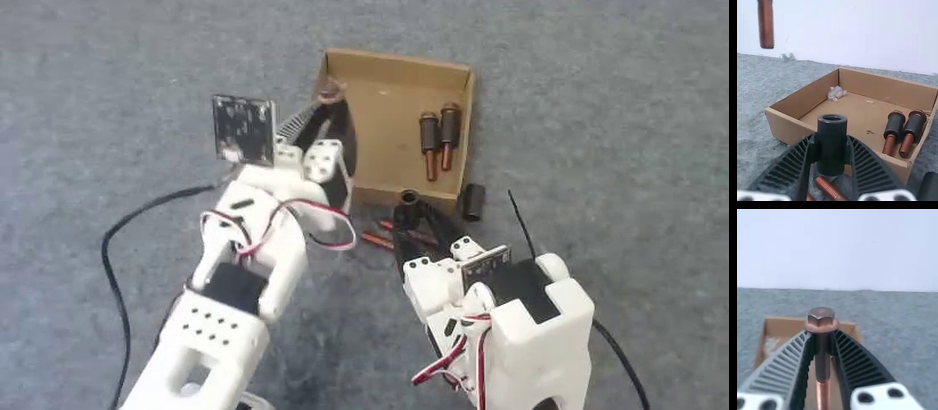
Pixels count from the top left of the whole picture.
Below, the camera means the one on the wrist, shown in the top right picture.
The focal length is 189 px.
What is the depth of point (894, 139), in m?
0.209
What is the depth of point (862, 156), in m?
0.103
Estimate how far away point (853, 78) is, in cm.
31.7
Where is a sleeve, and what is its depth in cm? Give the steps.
Location: (831, 139)
Edge pixels: (830, 176), (832, 114)
Apparent span = √((832 - 830)² + (176 - 114)²) = 62 px
True span ≈ 4.0 cm
Distance from the camera = focal length · true span / apparent span = 189 · 4.0 / 62 = 12.2 cm
